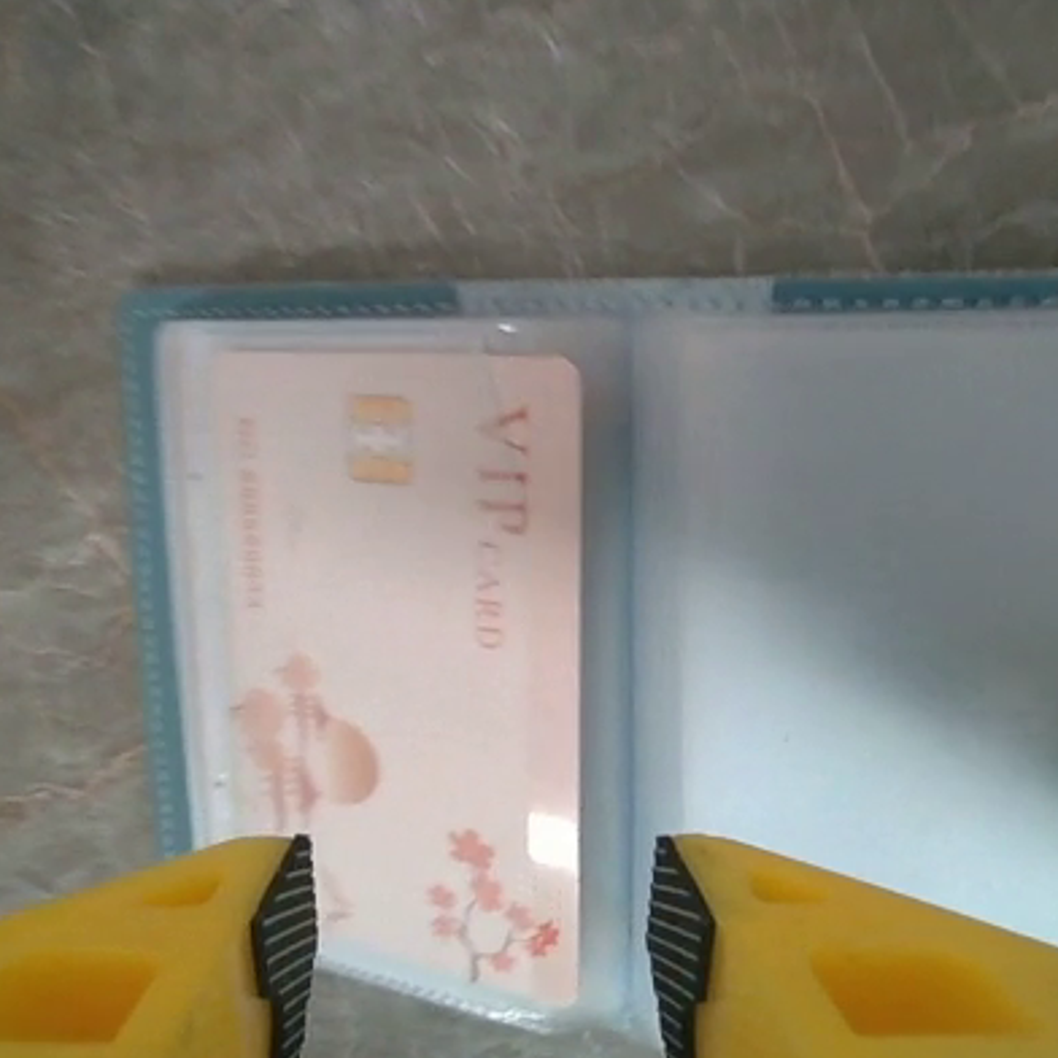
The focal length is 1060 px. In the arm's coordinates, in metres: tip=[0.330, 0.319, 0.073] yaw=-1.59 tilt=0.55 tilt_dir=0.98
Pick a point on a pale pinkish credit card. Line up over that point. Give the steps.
Pale pinkish credit card: at (398, 514)
Where the gripper would land: (635, 722)
Gap right in the image ≈ -0.031 m
Gap up in the image ≈ 0.023 m
Image right, in the arm's axes = (cos(yaw), sin(yaw)) = (cos(-1.59), sin(-1.59)) = (-0.019, -1.000)
Image up, in the arm's axes = (-sin(yaw), cos(yaw)) = (1.000, -0.019)
Move = gap right × image right + gap up × image up = -0.031 × (-0.019, -1.000) + 0.023 × (1.000, -0.019) = (0.024, 0.031) m
New position = tip + move = (0.330, 0.319) + (0.024, 0.031) = (0.354, 0.350) m
Length of the move = √(0.024² + 0.031²) = 0.039 m
Lined up to begin with (within 0.02 m)? 0.039 ≥ 0.02, so no
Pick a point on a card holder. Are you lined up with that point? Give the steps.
Card holder: at (913, 568)
Where the gripper would land: (635, 722)
Gap right in the image ≈ 0.030 m
Gap up in the image ≈ 0.022 m
Image right, in the arm's axes = (cos(yaw), sin(yaw)) = (cos(-1.59), sin(-1.59)) = (-0.019, -1.000)
Image up, in the arm's axes = (-sin(yaw), cos(yaw)) = (1.000, -0.019)
Move = gap right × image right + gap up × image up = 0.030 × (-0.019, -1.000) + 0.022 × (1.000, -0.019) = (0.021, -0.030) m
New position = tip + move = (0.330, 0.319) + (0.021, -0.030) = (0.351, 0.289) m
Length of the move = √(0.021² + (-0.030)²) = 0.037 m
Lined up (within 0.02 m)? 0.037 ≥ 0.02, so no
